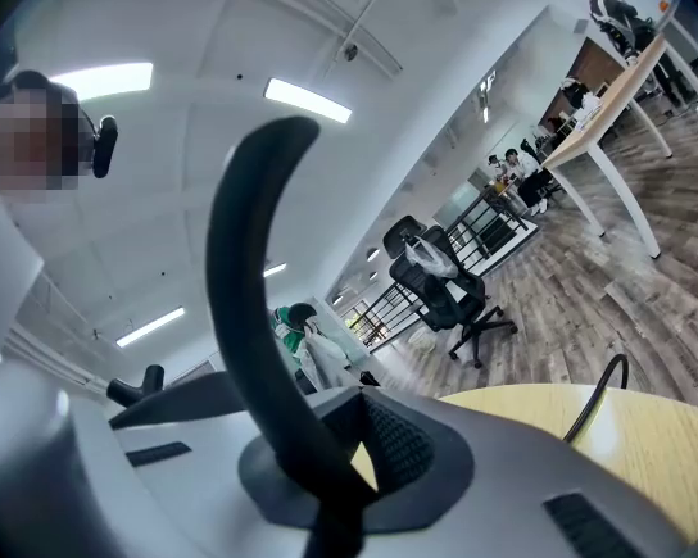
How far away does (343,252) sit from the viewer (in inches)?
185.40

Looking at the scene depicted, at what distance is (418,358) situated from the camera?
7.677 feet

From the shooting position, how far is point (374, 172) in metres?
3.50

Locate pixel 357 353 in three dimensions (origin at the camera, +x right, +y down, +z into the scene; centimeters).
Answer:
(21.2, 198.4, 491.7)

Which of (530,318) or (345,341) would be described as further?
(345,341)

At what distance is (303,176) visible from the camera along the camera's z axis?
3546mm

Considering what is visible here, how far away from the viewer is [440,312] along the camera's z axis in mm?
1340

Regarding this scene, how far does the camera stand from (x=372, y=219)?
3.91m

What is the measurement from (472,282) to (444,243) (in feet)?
1.22

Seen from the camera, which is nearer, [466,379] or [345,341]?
[466,379]

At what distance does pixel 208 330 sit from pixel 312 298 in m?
2.91

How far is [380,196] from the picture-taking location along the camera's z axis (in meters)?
3.62

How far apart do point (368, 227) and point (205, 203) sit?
305.3 centimetres

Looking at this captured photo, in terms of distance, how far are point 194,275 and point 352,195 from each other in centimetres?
367.6

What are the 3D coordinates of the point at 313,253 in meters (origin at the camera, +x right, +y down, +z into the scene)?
(-0.978, -0.716, 5.330)

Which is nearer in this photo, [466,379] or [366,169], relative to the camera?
[466,379]

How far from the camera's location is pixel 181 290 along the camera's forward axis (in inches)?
132.68

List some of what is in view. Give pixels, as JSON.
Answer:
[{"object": "curved handle", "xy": [249, 291]}]
